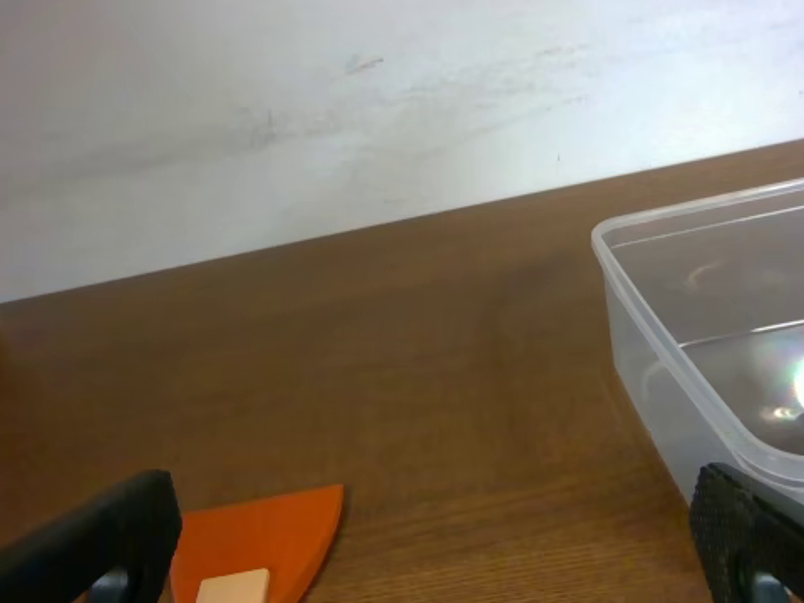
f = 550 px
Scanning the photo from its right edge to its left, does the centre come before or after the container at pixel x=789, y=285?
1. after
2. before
1.
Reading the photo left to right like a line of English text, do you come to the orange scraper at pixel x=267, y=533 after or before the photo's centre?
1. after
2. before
2.
